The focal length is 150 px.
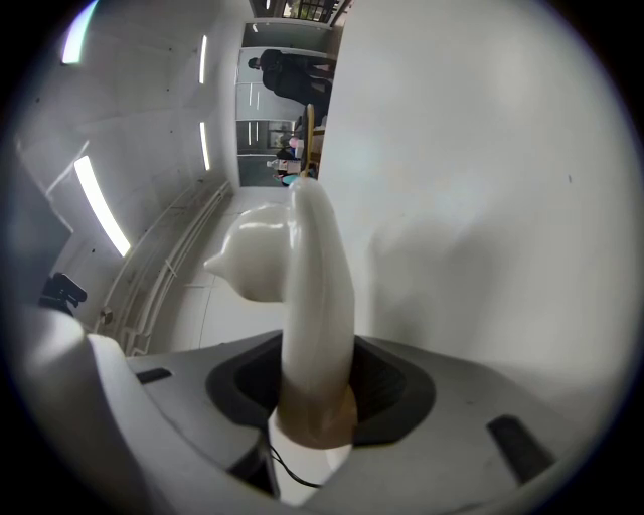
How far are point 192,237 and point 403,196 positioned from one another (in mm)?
3722

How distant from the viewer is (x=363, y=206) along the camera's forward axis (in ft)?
0.478

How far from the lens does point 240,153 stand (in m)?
3.956

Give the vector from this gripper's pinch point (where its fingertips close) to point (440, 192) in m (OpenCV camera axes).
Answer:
(0.072, -0.087, -0.041)

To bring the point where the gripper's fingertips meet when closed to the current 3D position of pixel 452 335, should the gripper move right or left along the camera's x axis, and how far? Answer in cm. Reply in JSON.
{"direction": "right", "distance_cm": 7.7}

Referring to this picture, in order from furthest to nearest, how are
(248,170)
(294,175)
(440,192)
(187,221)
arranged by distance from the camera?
(248,170) > (187,221) > (294,175) > (440,192)

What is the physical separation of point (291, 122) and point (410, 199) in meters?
5.325

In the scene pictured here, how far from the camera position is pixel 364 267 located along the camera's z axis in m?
0.150

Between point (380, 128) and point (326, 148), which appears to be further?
point (326, 148)

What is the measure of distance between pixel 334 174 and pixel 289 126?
16.984 ft

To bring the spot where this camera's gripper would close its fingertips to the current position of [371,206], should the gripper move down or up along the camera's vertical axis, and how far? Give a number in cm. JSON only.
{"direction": "up", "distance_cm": 9.8}

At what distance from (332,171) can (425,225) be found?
0.623ft

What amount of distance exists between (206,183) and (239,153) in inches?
59.71

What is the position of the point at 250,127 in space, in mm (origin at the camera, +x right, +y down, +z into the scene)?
(-2091, -3810, 3441)

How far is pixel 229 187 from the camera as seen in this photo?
15.144 ft

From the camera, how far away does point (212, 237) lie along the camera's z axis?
3.143m

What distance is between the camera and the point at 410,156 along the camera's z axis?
0.263 ft

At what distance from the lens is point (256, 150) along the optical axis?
13.147 ft

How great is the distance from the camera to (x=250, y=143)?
380.8 centimetres

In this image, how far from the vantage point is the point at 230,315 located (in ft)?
6.827

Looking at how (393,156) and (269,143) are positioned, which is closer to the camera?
(393,156)

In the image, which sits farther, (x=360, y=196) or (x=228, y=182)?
(x=228, y=182)

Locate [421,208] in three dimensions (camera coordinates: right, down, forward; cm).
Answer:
(6.2, -2.9, 8.0)

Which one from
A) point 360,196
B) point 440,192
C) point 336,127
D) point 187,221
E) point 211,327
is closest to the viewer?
point 440,192

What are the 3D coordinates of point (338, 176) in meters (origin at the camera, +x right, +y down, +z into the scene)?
(0.026, -0.113, 0.202)

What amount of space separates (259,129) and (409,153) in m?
5.425

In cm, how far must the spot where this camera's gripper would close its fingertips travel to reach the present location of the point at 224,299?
275.0
